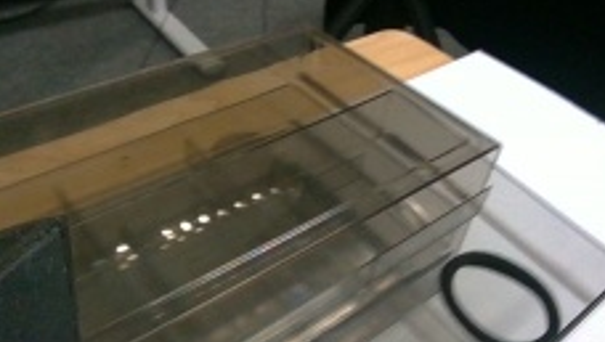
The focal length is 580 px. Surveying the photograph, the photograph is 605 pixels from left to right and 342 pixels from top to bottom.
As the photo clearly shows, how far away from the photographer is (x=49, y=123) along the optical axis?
250mm

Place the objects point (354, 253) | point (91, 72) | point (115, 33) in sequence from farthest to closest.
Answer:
point (115, 33) → point (91, 72) → point (354, 253)

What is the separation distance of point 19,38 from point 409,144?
5.623 ft

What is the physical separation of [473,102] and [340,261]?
303mm

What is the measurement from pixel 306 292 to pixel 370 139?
11.6cm

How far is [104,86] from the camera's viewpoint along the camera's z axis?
26.1 centimetres

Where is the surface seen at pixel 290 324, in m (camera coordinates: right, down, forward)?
(-0.004, 0.055, 0.201)

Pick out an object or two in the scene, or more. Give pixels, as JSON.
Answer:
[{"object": "ring", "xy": [449, 295]}]

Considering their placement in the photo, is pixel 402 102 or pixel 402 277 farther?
pixel 402 102

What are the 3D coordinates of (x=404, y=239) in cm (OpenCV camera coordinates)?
(4.1, 2.8, 22.9)

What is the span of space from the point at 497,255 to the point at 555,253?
1.09 inches

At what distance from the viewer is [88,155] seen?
0.267 meters

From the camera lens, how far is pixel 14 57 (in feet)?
5.368

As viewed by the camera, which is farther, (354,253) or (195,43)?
(195,43)

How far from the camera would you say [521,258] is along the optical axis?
252 mm

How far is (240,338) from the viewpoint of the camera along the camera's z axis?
7.45 inches

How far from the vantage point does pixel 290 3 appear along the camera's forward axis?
82.58 inches

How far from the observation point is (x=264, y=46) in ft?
1.006
